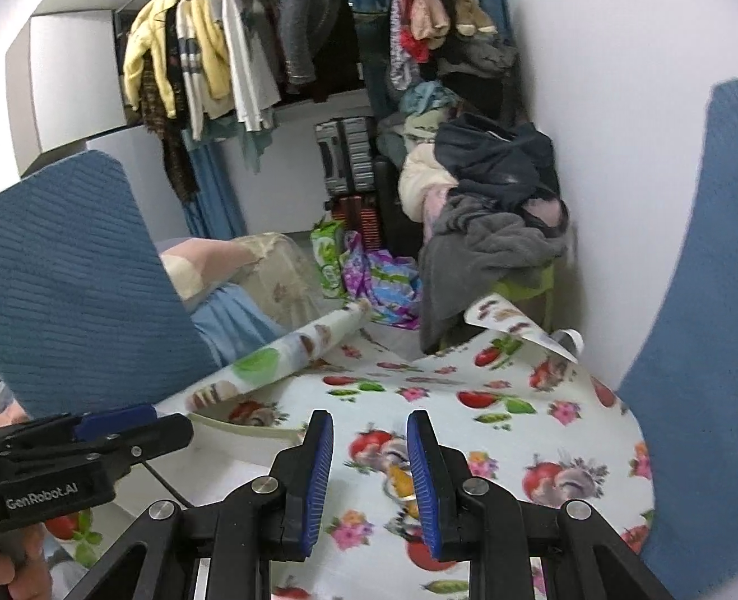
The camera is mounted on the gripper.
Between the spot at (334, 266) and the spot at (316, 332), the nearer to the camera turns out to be the spot at (316, 332).
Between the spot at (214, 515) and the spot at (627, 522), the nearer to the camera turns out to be the spot at (214, 515).
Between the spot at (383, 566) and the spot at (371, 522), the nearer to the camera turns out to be the spot at (383, 566).
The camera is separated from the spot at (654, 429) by 30.0 centimetres.
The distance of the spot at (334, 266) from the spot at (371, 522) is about 132.0 centimetres.
